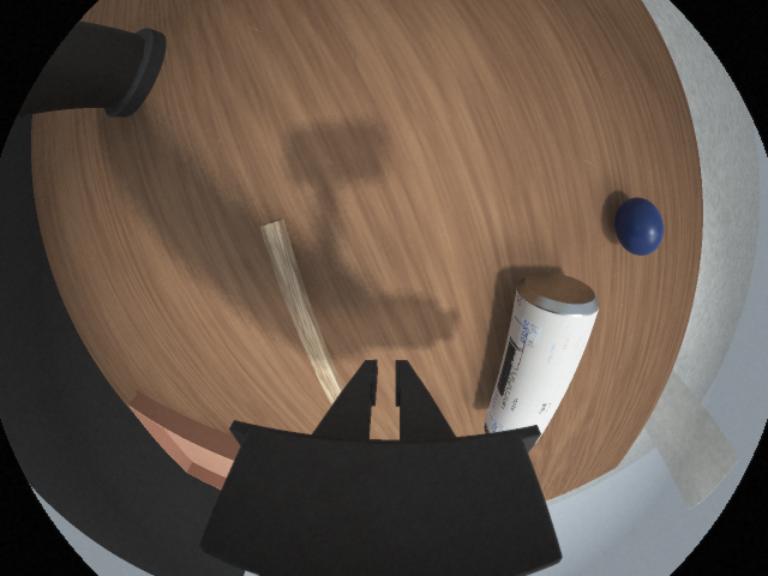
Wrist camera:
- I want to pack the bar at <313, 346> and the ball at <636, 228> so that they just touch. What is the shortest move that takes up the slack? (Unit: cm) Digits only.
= 21.5
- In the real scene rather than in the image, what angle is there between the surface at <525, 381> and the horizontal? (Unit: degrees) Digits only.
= 47
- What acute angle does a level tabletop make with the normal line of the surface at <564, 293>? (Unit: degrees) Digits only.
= 0
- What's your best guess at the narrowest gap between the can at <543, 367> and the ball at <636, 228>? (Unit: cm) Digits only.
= 4.4
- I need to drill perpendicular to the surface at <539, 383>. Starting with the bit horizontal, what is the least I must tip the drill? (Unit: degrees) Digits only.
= 63
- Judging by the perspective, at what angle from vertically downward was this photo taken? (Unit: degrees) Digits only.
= 24
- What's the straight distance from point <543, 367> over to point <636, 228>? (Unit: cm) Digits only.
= 10.7
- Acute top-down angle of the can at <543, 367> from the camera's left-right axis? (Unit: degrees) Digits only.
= 86
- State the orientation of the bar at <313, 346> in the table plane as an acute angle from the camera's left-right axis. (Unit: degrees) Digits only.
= 78
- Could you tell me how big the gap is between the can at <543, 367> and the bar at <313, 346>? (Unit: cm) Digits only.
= 11.4
